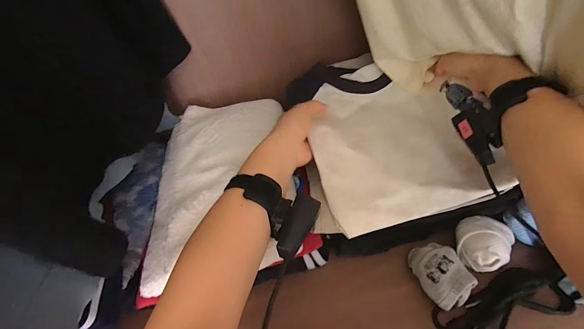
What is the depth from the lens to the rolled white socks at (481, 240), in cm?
38.4
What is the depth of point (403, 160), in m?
0.416
